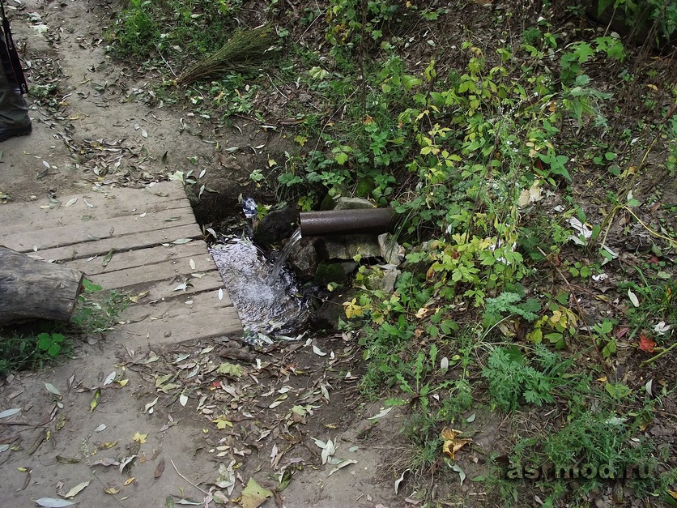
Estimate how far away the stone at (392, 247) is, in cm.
461.5
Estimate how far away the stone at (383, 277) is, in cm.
444.5
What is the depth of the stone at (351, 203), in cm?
496.9
